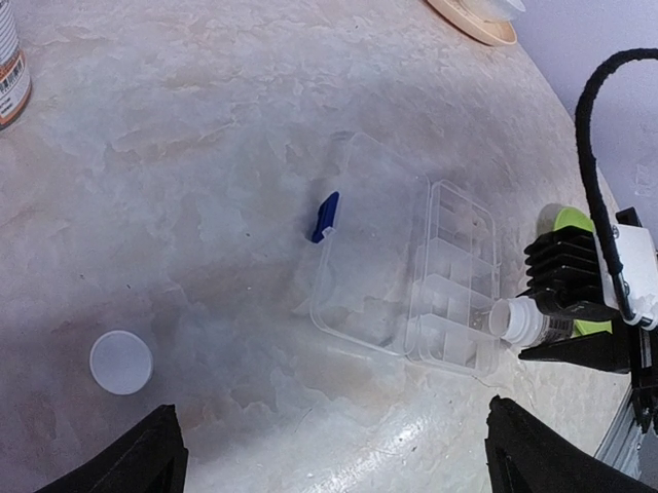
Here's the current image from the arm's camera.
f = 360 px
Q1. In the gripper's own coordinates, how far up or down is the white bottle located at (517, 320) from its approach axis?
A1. Down by 4.5 centimeters.

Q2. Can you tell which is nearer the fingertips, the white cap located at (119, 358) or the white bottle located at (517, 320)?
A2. The white cap.

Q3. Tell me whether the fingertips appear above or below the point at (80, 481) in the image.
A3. Above.

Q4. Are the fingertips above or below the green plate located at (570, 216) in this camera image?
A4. Below.

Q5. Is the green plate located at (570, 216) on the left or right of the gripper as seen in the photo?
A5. Right.

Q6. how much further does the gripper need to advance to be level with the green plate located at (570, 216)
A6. 24.4 centimeters.

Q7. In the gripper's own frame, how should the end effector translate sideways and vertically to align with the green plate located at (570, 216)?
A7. Right by 25.4 centimeters and down by 2.7 centimeters.

